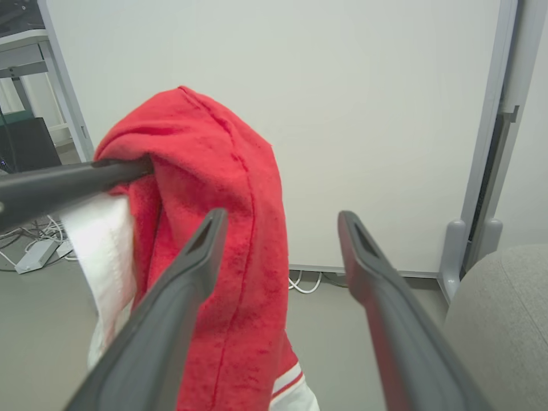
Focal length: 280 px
### Camera distance of the garment at pixel (x=207, y=172)? Tell me briefly.
About 12.5 centimeters from the camera.

### Which one is more distant from the lens: the point at (x=168, y=102) or the point at (x=496, y=338)? Answer in a sentence.
The more distant is the point at (x=496, y=338).

### How far is the point at (x=455, y=283) from me, looking through this camera? Tell me briefly.
Looks like 68.3 centimeters.

### Looking at this photo, is the point at (x=79, y=62) or the point at (x=233, y=221) farther from where the picture was taken? Answer in a sentence.
I'd go with the point at (x=79, y=62).

### Say the depth of the point at (x=495, y=232). Tell me briefly.
63.8 centimeters or so.

### Quick one: depth of the point at (x=199, y=196)? Tell me briefly.
Around 13.2 centimeters.

### What is the direct line distance between the garment at pixel (x=207, y=172) and the point at (x=455, y=283)? Tell me briefly.
Approximately 77.4 centimeters.

